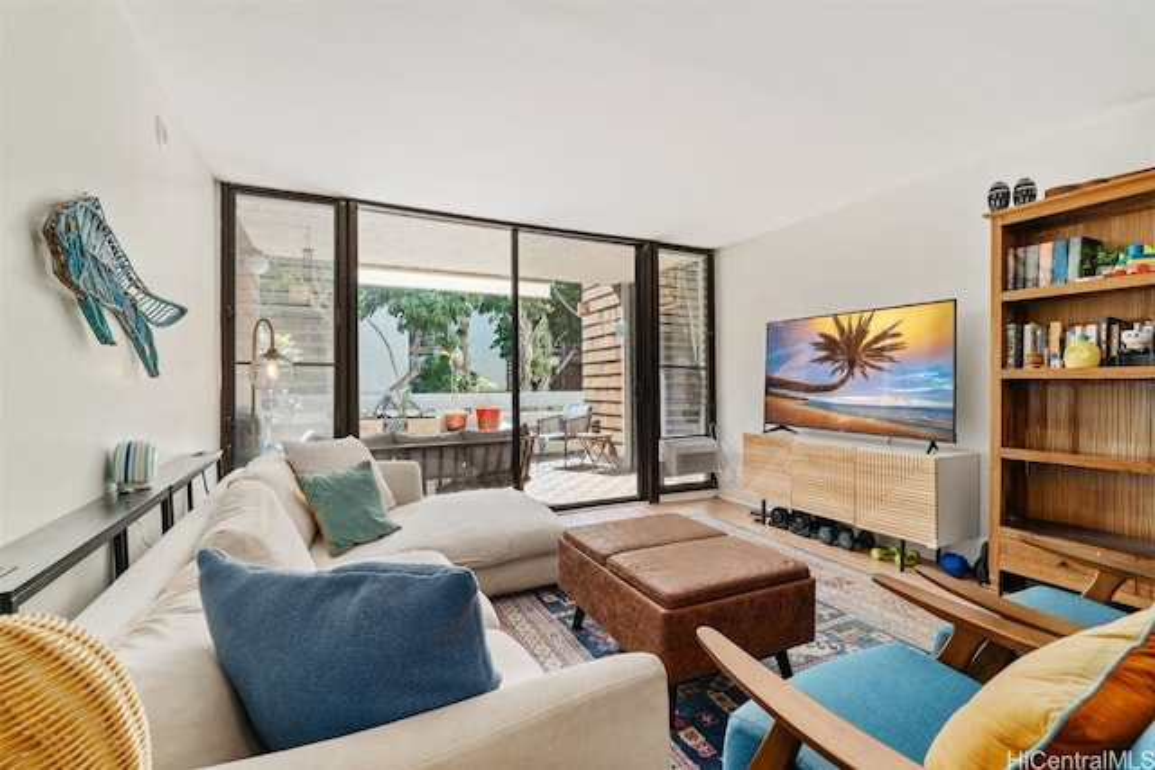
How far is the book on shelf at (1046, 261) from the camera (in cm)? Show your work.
Opposite edges: (1046, 242), (1044, 286)
True span ≈ 22.3 cm
Apparent span = sqrt((1046 - 1044)^2 + (286 - 242)^2) = 44 px
Focal length ≈ 500 px
Depth = focal length * true span / apparent span = 500 * 22.3 / 44 = 253.4 cm
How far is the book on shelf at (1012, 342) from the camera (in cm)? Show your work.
Opposite edges: (1013, 322), (1013, 368)
True span ≈ 24.7 cm
Apparent span = 368 - 322 = 46 px
Depth = focal length * true span / apparent span = 500 * 24.7 / 46 = 268.5 cm
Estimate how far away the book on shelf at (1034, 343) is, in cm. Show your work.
Opposite edges: (1034, 322), (1035, 368)
True span ≈ 23.6 cm
Apparent span = sqrt((1035 - 1034)^2 + (368 - 322)^2) = 46 px
Depth = focal length * true span / apparent span = 500 * 23.6 / 46 = 256.5 cm
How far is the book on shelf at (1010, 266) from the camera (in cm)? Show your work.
Opposite edges: (1010, 247), (1009, 290)
True span ≈ 22.5 cm
Apparent span = sqrt((1010 - 1009)^2 + (290 - 247)^2) = 43 px
Depth = focal length * true span / apparent span = 500 * 22.5 / 43 = 261.6 cm
